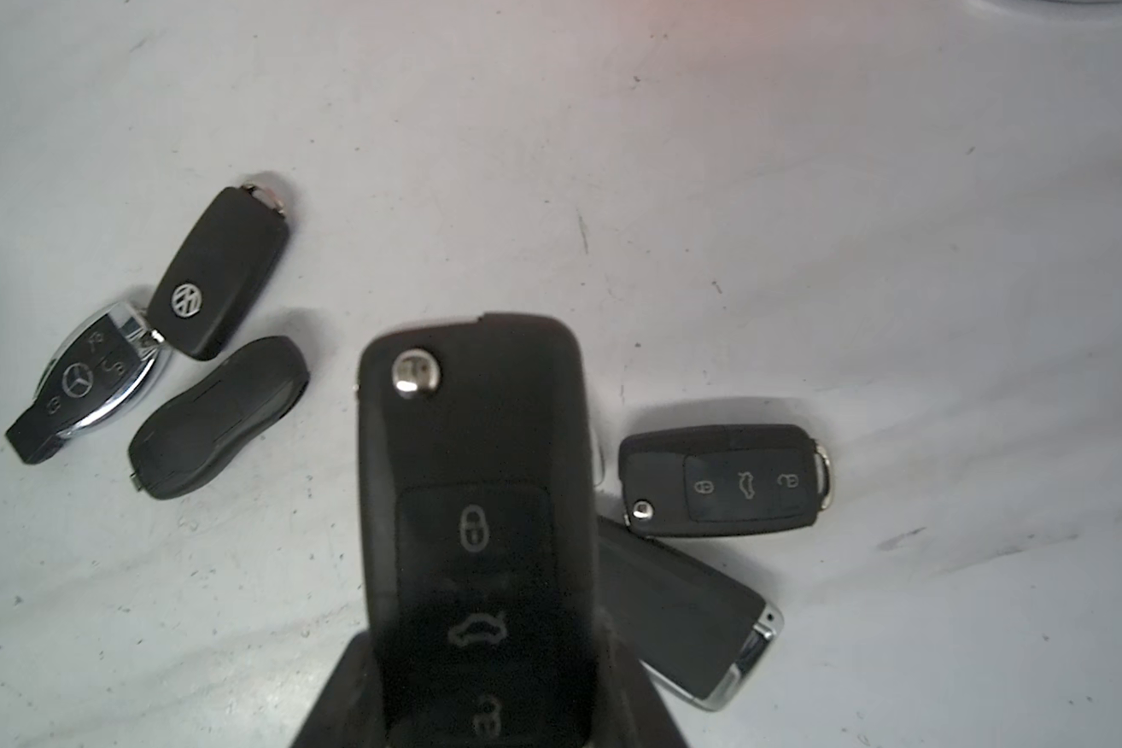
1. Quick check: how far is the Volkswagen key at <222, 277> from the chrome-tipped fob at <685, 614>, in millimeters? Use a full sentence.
Going straight from the Volkswagen key at <222, 277> to the chrome-tipped fob at <685, 614> covers 202 millimeters.
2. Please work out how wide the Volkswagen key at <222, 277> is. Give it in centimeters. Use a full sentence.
To fit around the Volkswagen key at <222, 277>, the fingers should spread 3.6 centimeters.
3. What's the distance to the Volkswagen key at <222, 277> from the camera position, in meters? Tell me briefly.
The Volkswagen key at <222, 277> sits 0.223 meters from the camera.
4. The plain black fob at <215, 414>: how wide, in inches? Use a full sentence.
The physical width of the plain black fob at <215, 414> comes out to 1.2 inches.
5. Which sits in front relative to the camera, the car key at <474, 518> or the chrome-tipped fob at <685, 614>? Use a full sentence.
Of the car key at <474, 518> and the chrome-tipped fob at <685, 614>, the one in front from the camera's view is the car key.
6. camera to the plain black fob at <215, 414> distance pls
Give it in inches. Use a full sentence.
In this image, the depth of the plain black fob at <215, 414> is roughly 8.4 inches.
